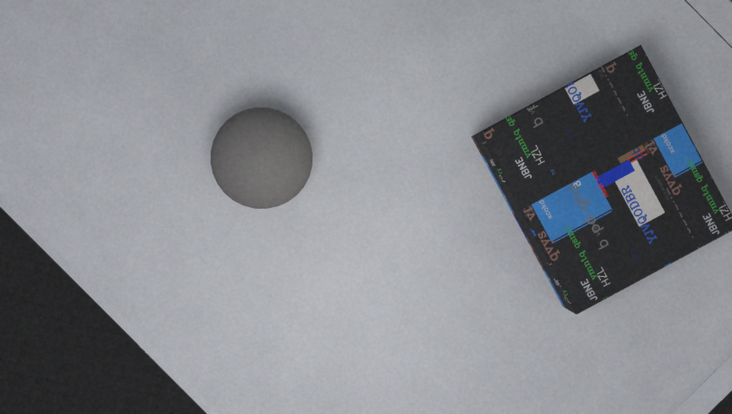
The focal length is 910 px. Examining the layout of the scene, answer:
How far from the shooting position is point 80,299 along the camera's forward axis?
723 mm

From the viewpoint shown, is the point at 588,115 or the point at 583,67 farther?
the point at 583,67

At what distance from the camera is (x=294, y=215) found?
40.6 centimetres

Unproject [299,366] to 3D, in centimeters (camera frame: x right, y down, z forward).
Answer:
(-3.0, 7.1, 40.7)

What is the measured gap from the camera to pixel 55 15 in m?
0.404

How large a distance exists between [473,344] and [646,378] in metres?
0.079

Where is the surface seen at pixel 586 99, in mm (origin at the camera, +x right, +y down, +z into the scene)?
(91, -45, 377)

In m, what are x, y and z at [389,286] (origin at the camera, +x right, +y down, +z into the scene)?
(0.011, 0.036, 0.406)

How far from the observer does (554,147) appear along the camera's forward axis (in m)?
0.377

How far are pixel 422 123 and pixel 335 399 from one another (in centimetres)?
12.9

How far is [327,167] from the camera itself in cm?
40.5

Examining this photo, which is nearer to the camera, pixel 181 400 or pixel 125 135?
pixel 125 135

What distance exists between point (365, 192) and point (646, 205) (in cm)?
12.0

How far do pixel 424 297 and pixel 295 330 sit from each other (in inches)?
2.33

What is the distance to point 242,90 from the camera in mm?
405

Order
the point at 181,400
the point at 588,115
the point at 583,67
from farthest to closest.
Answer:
the point at 181,400 > the point at 583,67 > the point at 588,115

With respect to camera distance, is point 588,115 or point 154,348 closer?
point 588,115

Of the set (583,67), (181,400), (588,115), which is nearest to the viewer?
(588,115)

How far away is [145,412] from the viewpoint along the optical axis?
72.5 centimetres

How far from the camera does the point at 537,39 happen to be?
40.5 cm

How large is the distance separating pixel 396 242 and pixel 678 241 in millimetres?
119

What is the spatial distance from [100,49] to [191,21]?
42mm

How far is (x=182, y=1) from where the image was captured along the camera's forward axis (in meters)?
0.404
